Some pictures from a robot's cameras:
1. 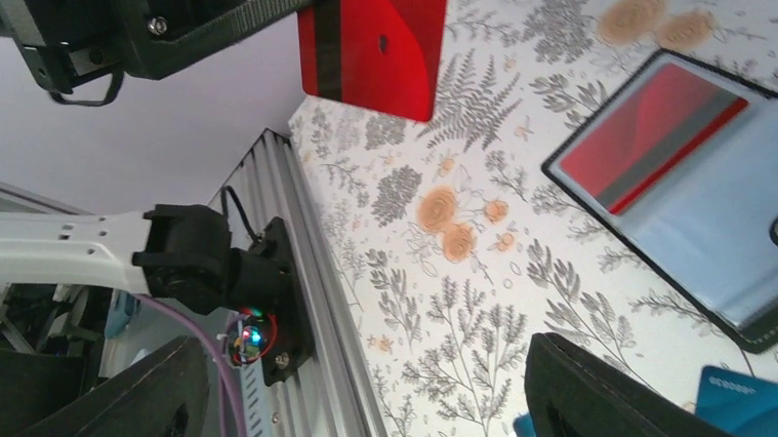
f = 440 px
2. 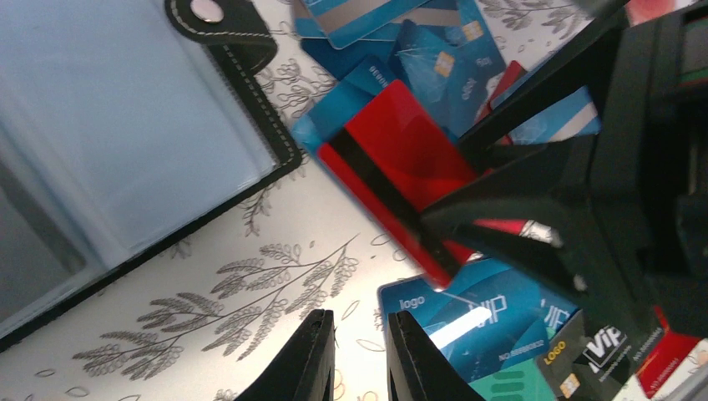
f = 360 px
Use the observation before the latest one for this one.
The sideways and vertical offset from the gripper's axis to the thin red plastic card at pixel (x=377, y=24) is 0.1 cm to the right and 6.3 cm up.
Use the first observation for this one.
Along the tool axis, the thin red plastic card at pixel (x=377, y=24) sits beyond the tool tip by 7.9 cm.
